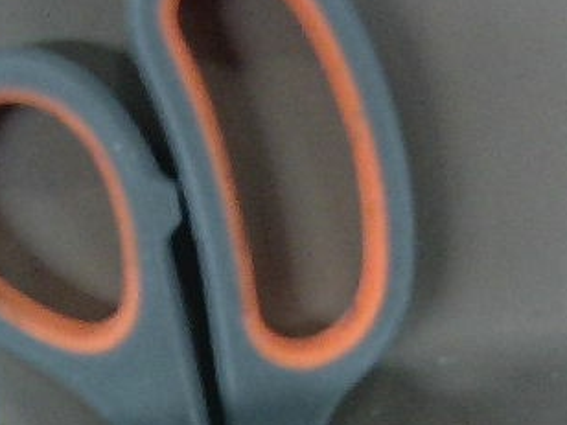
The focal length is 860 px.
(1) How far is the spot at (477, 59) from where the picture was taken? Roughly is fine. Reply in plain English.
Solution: About 14 cm.
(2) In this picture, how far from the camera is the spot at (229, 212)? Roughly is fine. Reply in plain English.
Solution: Its depth is about 13 cm.
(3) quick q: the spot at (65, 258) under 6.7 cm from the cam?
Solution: no
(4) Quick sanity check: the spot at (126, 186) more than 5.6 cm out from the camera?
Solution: yes
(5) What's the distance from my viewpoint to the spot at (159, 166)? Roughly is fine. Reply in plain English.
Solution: Close to 14 cm.
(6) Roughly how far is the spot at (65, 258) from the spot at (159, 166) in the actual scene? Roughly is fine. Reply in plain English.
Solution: Roughly 2 cm in a straight line.
